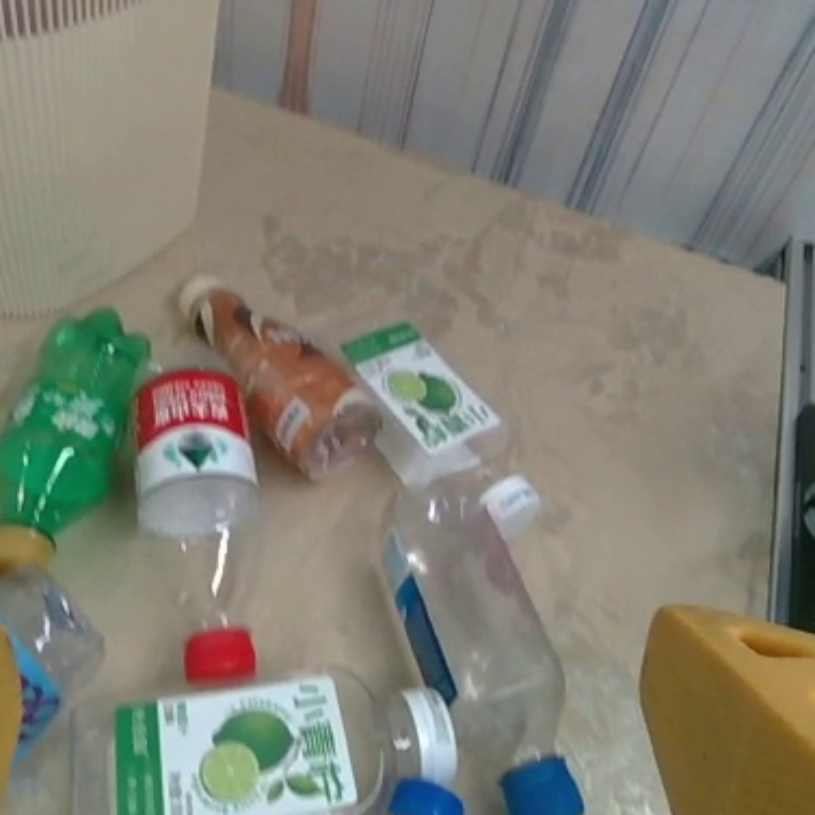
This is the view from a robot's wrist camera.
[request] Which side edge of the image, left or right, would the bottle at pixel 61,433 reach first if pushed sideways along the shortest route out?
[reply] left
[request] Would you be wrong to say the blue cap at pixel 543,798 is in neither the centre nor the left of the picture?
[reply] no
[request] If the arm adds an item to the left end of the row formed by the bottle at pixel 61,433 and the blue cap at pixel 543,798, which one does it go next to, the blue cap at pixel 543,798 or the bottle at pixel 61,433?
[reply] the bottle
